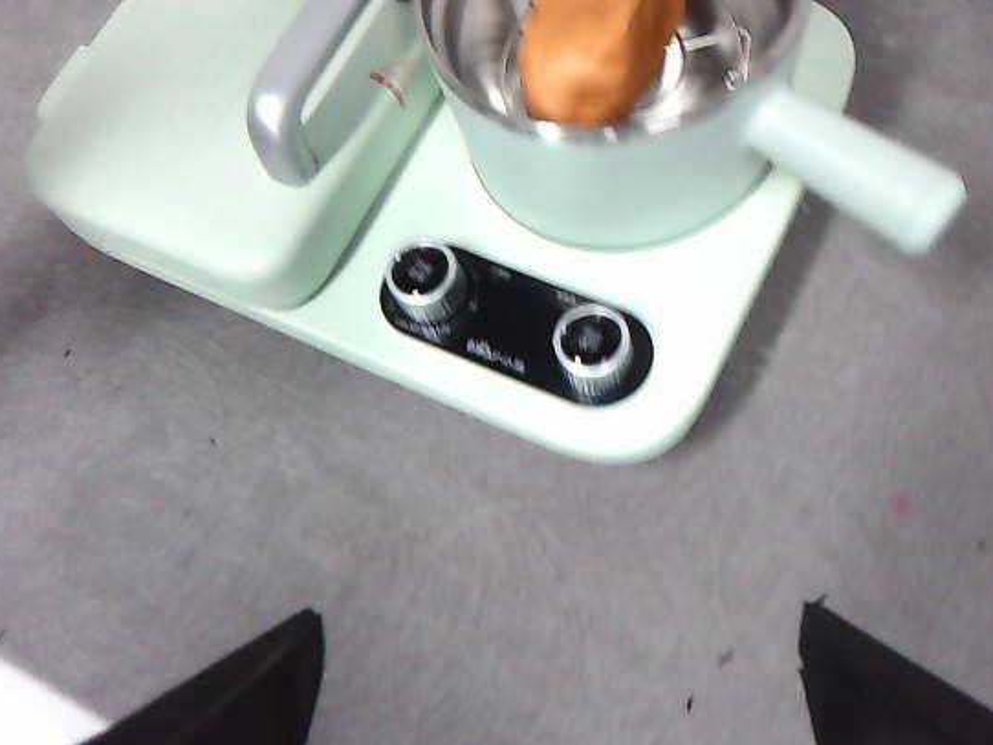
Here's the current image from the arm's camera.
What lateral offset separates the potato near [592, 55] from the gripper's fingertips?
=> 12 mm right
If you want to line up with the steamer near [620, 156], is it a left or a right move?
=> right
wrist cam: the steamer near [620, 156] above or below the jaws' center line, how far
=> 58 mm up
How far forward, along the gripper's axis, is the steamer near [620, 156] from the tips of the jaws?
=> about 228 mm
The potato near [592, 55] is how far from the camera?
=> about 323 mm
